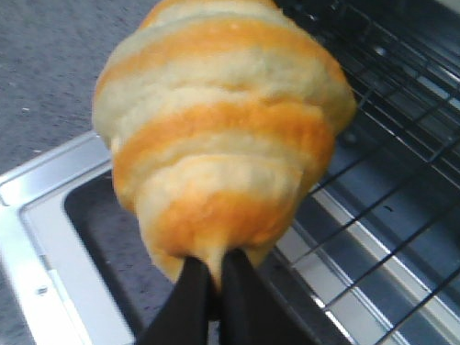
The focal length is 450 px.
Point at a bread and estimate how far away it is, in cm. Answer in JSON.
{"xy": [223, 128], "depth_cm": 11.1}
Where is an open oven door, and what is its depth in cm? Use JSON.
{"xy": [39, 257], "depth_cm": 25.4}
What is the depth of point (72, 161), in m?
0.290
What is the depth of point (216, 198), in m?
0.106
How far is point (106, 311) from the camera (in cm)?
24.0
